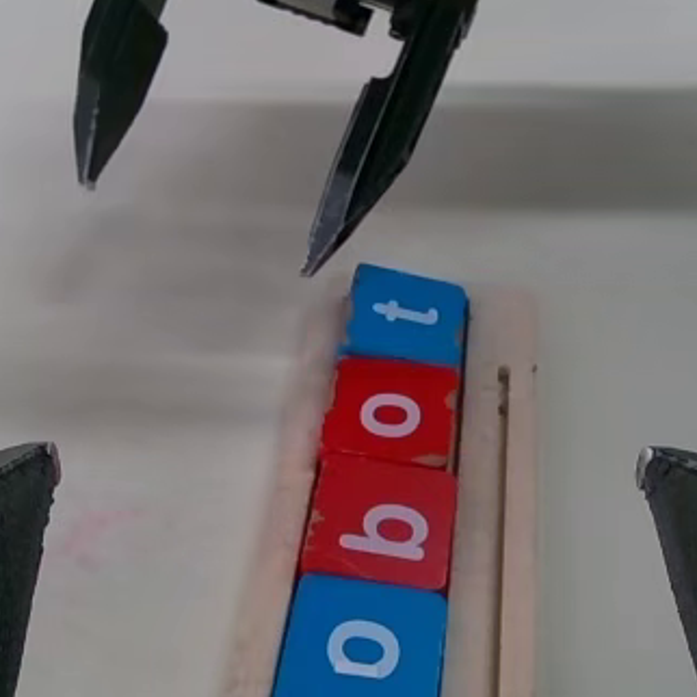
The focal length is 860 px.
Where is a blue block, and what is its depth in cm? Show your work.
Location: (366, 643)
Opposite edges: (287, 640), (441, 668)
Size in pixels = sqrt((441 - 287)^2 + (668 - 640)^2) = 157 px
True size: about 3.0 cm
Depth = focal length * true size / size in pixels = 860 * 3.0 / 157 = 16.4 cm
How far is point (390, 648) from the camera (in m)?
0.17
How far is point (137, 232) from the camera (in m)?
0.27
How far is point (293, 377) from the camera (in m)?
0.22
